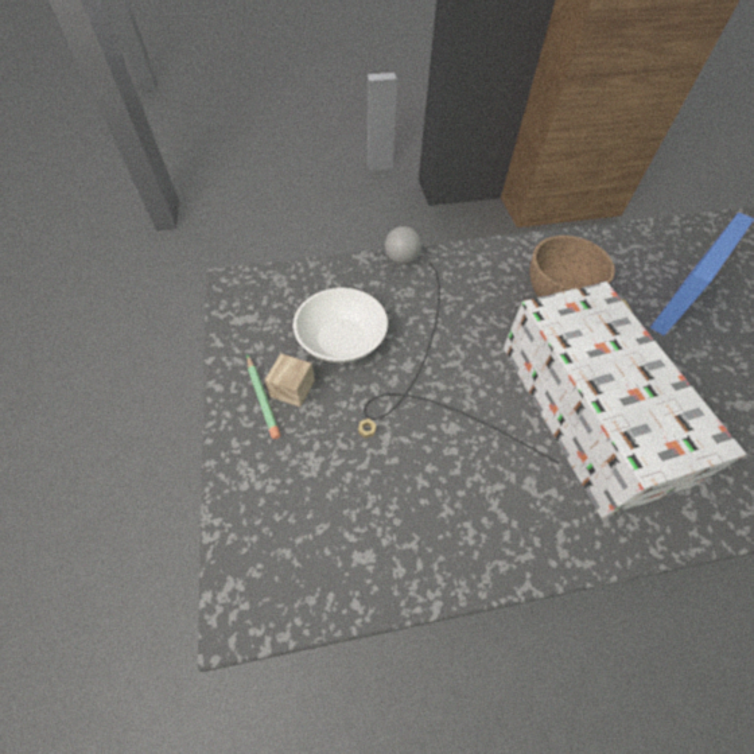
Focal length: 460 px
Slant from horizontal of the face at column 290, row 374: 0 deg
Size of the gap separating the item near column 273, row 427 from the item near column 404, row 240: 10.4 inches
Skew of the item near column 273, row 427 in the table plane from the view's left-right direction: 66 deg
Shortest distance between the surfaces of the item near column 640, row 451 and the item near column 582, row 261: 0.9 inches
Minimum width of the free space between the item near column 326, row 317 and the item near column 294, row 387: 0.6 inches
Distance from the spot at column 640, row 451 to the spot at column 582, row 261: 14.3 inches
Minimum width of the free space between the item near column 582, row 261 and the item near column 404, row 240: 6.5 inches
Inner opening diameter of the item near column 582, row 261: 4.2 inches
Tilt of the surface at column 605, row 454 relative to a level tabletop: 90 deg
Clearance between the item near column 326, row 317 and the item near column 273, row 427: 2.7 inches
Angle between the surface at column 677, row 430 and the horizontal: 0 deg
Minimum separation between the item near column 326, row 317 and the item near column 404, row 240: 3.8 inches
